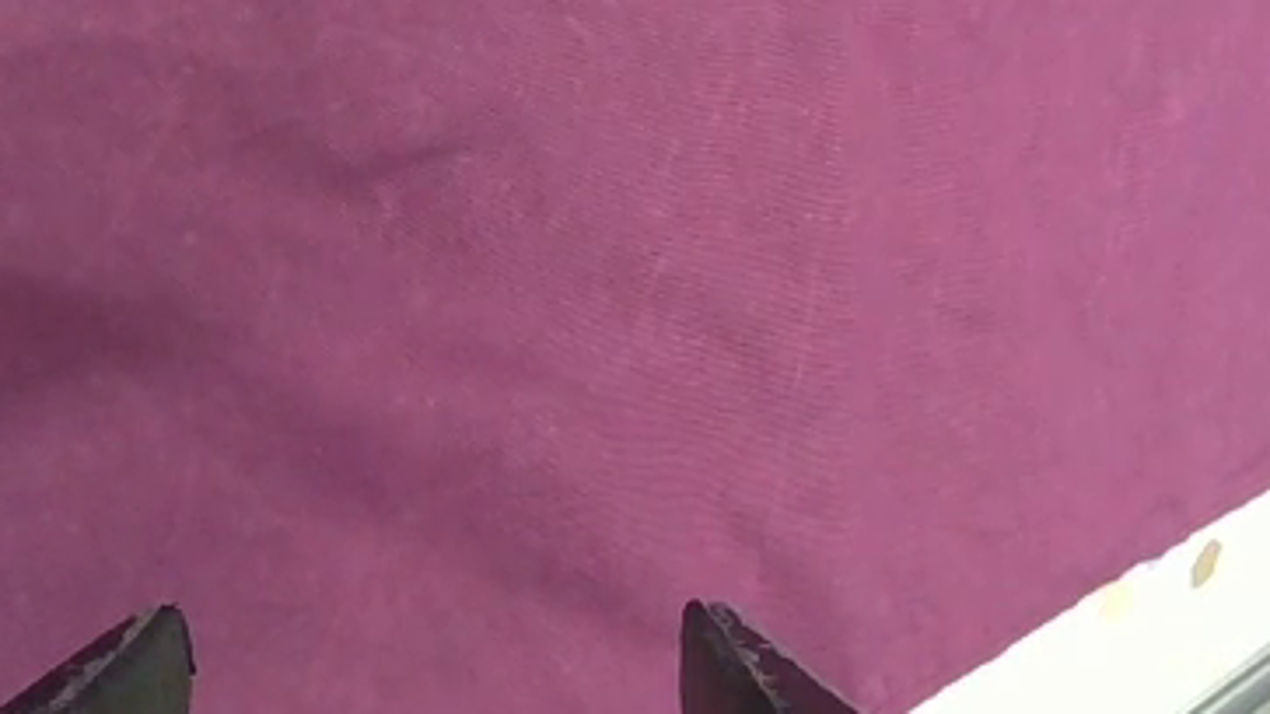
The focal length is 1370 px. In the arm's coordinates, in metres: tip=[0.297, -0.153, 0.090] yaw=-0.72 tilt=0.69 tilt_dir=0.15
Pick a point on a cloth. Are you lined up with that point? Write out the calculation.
Cloth: at (407, 113)
Going straight down, the gripper lands at: (224, 411)
Offset right in the image ≈ 0.031 m
Offset up in the image ≈ 0.043 m
Image right, in the arm's axes = (cos(yaw), sin(yaw)) = (cos(-0.72), sin(-0.72)) = (0.752, -0.659)
Image up, in the arm's axes = (-sin(yaw), cos(yaw)) = (0.659, 0.752)
Move = offset right * image right + offset up * image up = 0.031 * (0.752, -0.659) + 0.043 * (0.659, 0.752) = (0.052, 0.012) m
Target = tip + move = (0.297, -0.153) + (0.052, 0.012) = (0.349, -0.141) m
Distance to move = sqrt(0.052^2 + 0.012^2) = 0.053 m
Lined up (within 0.02 m)? 0.053 >= 0.02, so no
